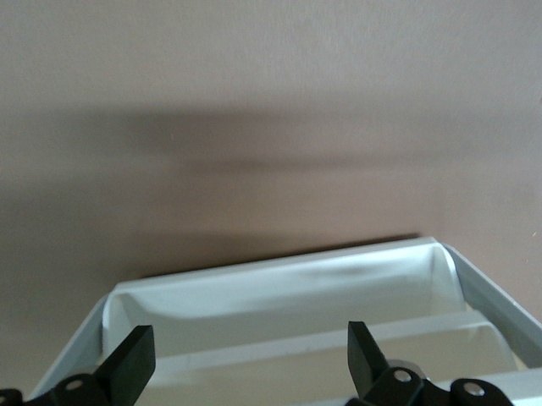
How far is the spot at (119, 203) from where the picture was taken? [cm]

24.0 centimetres

Compare the spot at (523, 206) with the spot at (521, 74): which one is closer to the camera?

the spot at (521, 74)

Could you work out the distance between the spot at (511, 280) and the spot at (490, 123)? [cm]

14.9 centimetres

Say how far the spot at (523, 206) is from the spot at (119, 203). [cm]

31.4 centimetres

